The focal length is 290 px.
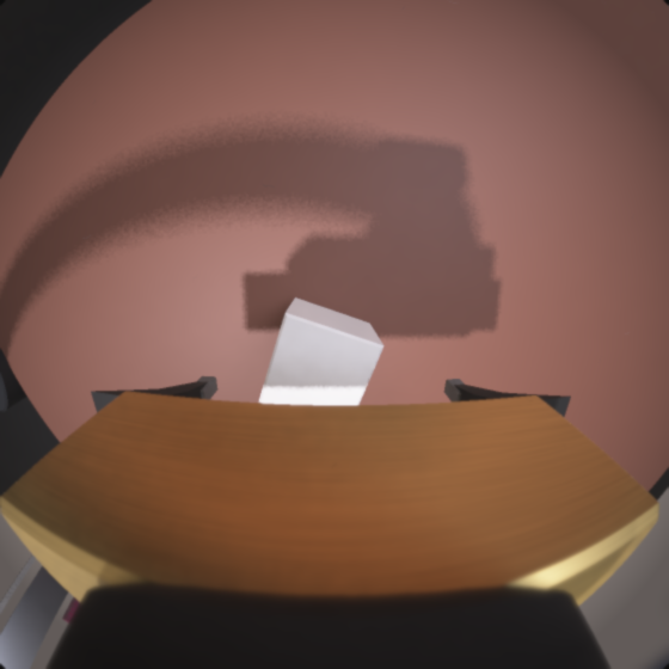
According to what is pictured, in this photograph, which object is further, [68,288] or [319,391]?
[68,288]

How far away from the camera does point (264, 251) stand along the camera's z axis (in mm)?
173

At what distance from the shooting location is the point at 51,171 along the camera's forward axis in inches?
5.51

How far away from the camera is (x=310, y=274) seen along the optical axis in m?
0.178

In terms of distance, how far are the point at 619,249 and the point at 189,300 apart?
0.376 metres

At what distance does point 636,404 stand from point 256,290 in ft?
1.530

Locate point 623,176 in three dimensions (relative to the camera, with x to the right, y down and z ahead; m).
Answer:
(0.286, -0.157, 0.155)

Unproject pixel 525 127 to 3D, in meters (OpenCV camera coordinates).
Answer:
(0.146, -0.159, 0.149)

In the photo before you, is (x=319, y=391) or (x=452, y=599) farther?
(x=319, y=391)

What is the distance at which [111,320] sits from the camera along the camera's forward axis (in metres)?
0.180

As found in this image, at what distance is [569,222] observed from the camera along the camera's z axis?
17.0 centimetres

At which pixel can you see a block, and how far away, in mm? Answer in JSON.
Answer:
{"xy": [320, 357], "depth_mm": 140}

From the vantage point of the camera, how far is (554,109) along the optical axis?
0.466 ft

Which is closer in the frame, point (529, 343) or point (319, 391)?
point (319, 391)

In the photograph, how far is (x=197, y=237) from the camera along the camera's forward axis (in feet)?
0.551

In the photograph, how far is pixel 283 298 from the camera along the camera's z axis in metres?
0.181

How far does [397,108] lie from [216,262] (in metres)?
0.157

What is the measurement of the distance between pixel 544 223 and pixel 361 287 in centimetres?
15.3
